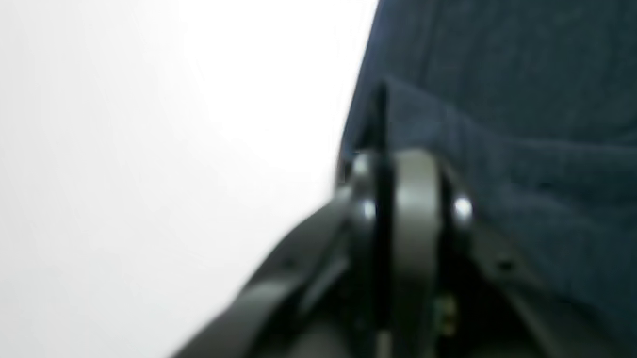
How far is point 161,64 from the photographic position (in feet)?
0.565

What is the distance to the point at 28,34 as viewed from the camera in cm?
17.5

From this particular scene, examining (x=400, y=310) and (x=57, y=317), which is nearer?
(x=400, y=310)

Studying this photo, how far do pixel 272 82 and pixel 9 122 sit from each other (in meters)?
0.079

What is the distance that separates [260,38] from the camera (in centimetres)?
17.2

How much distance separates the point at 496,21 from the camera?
172mm

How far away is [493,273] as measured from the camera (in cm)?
8.1

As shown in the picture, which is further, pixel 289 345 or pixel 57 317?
pixel 57 317

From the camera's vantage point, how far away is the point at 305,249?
91mm

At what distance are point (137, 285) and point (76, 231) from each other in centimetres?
2.4

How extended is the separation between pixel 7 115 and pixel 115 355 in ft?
0.260

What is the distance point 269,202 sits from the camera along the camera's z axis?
0.542ft

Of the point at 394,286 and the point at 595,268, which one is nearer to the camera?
the point at 394,286

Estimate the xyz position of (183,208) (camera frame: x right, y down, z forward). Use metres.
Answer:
(-0.040, 0.010, 0.166)

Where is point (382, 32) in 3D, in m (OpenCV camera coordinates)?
(0.022, -0.048, 0.171)

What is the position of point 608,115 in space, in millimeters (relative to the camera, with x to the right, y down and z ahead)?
(100, -22, 166)

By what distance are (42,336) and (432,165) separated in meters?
0.130

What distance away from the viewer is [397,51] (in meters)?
0.171

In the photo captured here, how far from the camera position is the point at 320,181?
165 millimetres

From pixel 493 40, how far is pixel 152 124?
0.113 meters

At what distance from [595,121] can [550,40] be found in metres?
0.032
